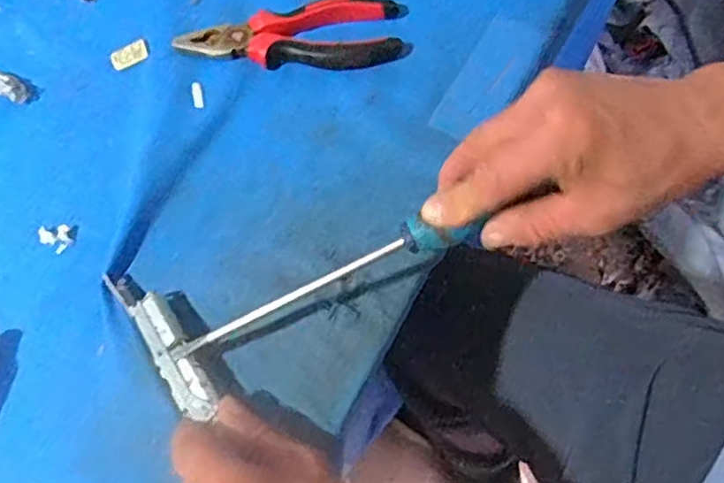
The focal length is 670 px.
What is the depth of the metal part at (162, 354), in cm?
37.3
